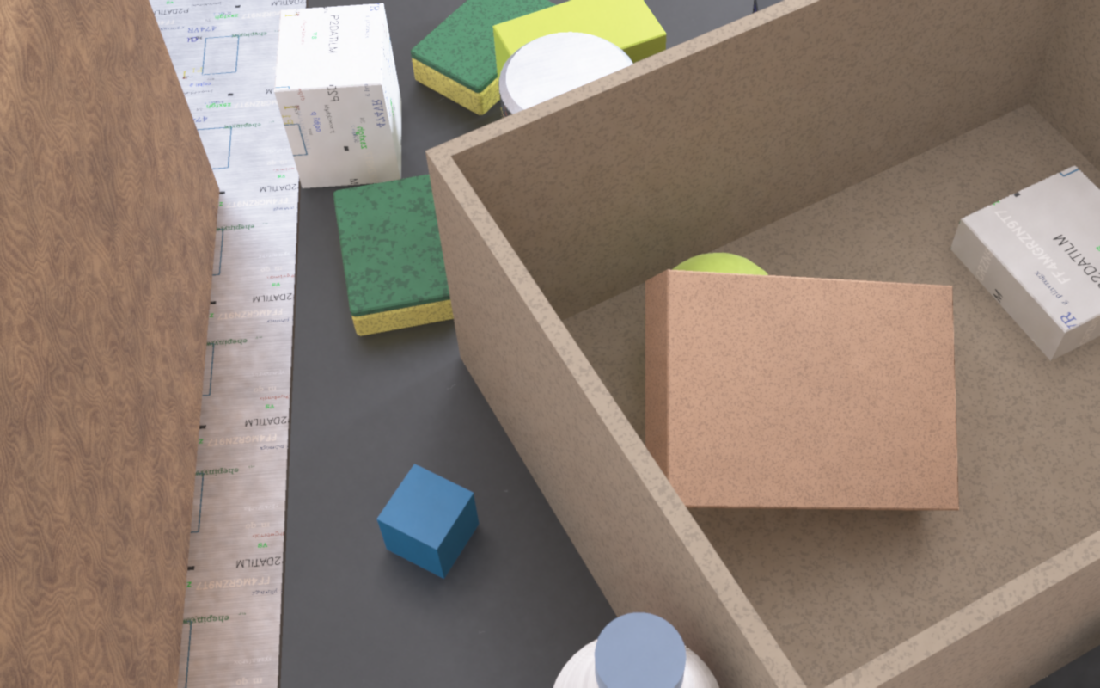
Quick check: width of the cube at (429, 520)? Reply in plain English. Maybe 4.6 cm.
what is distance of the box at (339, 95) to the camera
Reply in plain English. The depth is 74.8 cm.
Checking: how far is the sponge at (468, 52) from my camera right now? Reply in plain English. I'd estimate 83.6 cm.
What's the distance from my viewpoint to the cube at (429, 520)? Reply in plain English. 64.5 cm.
